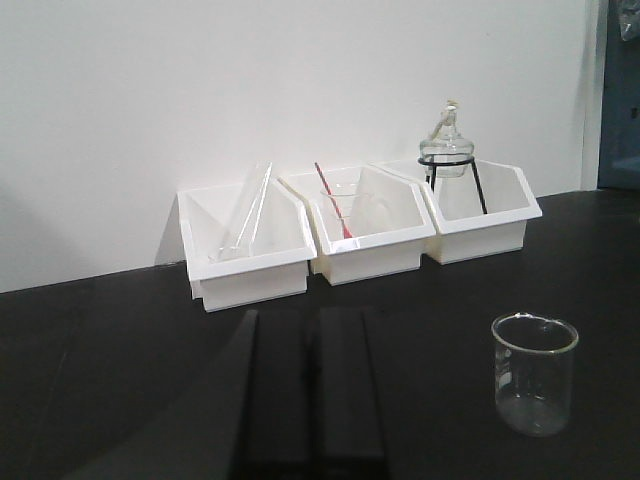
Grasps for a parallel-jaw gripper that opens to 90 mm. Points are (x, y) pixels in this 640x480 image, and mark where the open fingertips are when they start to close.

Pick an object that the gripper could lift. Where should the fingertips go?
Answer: [[476, 356], [593, 374]]

